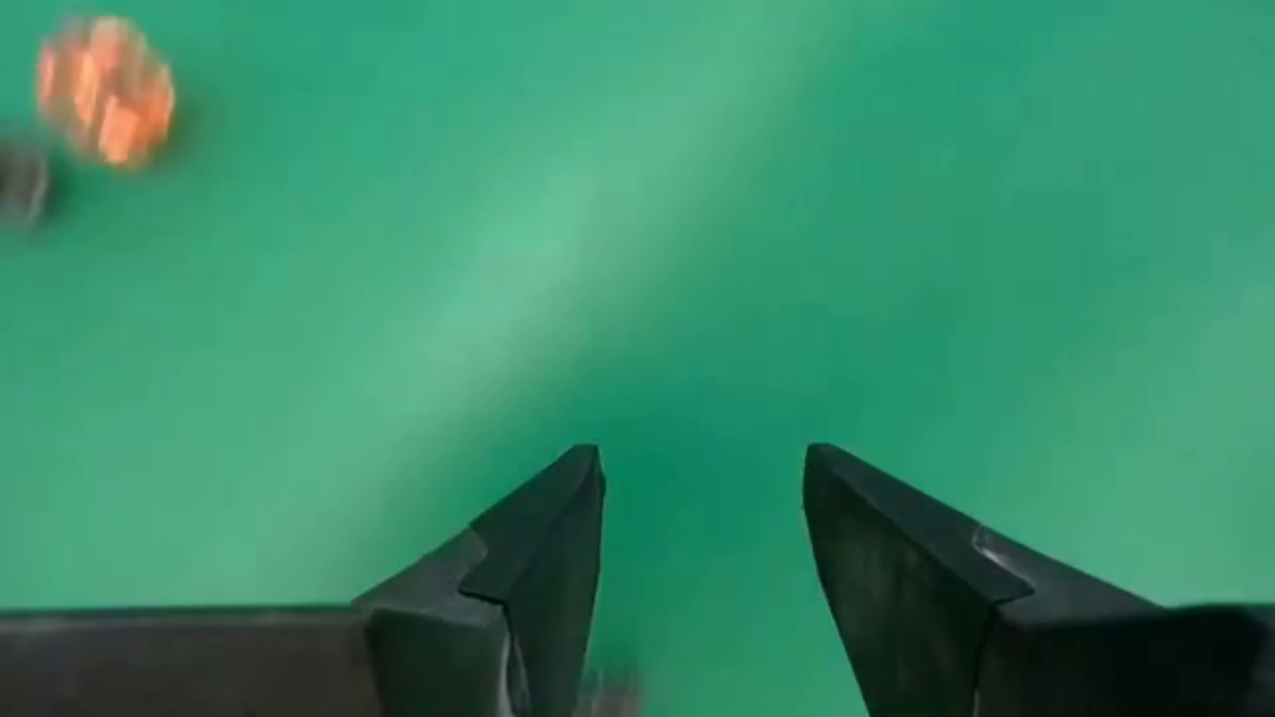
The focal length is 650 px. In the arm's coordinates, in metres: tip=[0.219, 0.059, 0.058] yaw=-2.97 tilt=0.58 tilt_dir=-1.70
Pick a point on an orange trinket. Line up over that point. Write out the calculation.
Orange trinket: pixel (104, 88)
Going straight down, the gripper lands at: (652, 483)
Error right in the picture ≈ -0.123 m
Error up in the picture ≈ 0.085 m
Picture right, in the arm's axes = (cos(yaw), sin(yaw)) = (cos(-2.97), sin(-2.97)) = (-0.985, -0.171)
Picture up, in the arm's axes = (-sin(yaw), cos(yaw)) = (0.171, -0.985)
Move = error right × picture right + error up × picture up = -0.123 × (-0.985, -0.171) + 0.085 × (0.171, -0.985) = (0.136, -0.063) m
Target = tip + move = (0.219, 0.059) + (0.136, -0.063) = (0.355, -0.004) m
Distance to move = √(0.136² + (-0.063)²) = 0.150 m
Already lined up (within 0.02 m)? 0.150 ≥ 0.02, so no
